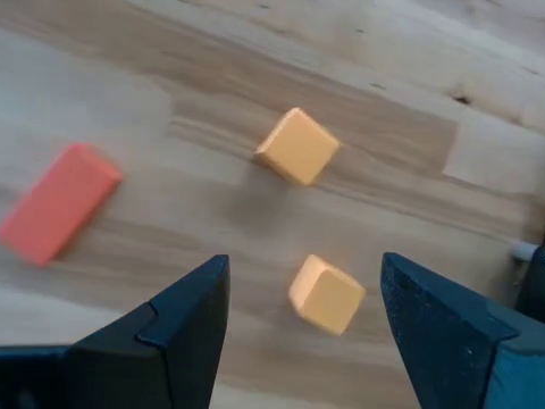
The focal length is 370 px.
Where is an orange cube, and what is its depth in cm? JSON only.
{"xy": [327, 294], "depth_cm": 20.4}
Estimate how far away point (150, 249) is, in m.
0.211
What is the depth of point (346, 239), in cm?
23.0
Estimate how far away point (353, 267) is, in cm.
23.2
